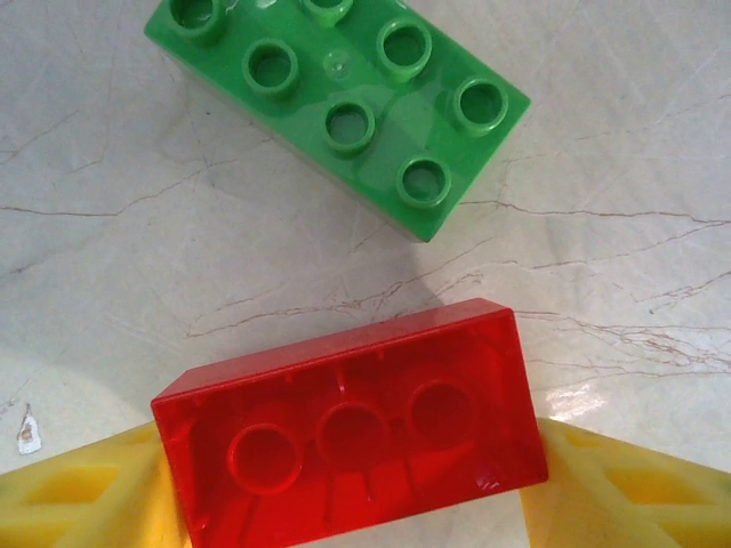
### Is it the green lego brick at (344, 103) or the marble table at (138, 263) that's farther from the camera? Answer in JSON.
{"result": "marble table"}

### Roughly how far is the green lego brick at (344, 103) from the red lego brick at (355, 438) in the actual scene in inches? Answer in JSON.
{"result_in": 2.3}

### If I'm looking through this camera, how far away is the red lego brick at (355, 438) in inches? Answer in JSON.
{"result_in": 3.1}

### Can you see whether point (62, 352) or point (372, 377) is farther from the camera? Answer in JSON.
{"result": "point (62, 352)"}

### Now determine: point (157, 509) or point (548, 287), which is farther from the camera? Answer in JSON.
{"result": "point (548, 287)"}

### Depth of point (283, 426) from the viewer in inches? Answer in JSON.
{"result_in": 3.1}

### Along the viewing direction, how far away is point (192, 277) in inches? Answer in JSON.
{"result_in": 3.9}

### How far is point (77, 121) from where the picture was taken in inches? Answer in JSON.
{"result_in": 3.8}

